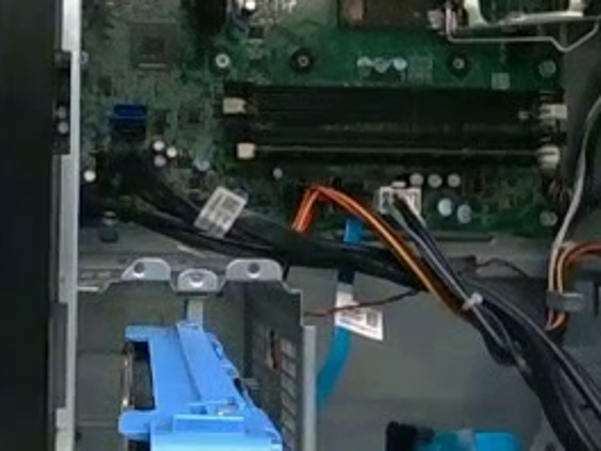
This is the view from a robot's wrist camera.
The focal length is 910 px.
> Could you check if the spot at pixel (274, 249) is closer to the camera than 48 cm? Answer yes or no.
Yes
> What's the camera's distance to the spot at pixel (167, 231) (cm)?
36.4
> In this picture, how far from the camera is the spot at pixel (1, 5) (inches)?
10.1
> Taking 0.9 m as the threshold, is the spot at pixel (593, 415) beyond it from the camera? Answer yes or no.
No
